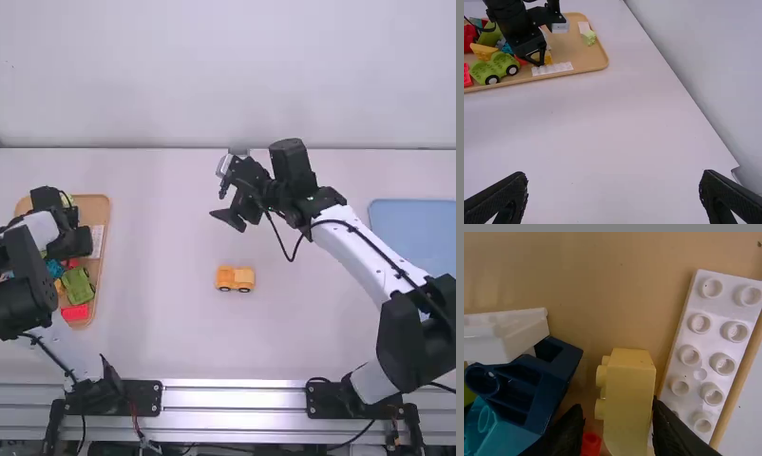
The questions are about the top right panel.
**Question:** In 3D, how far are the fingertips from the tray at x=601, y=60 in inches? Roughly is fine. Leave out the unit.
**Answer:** 17

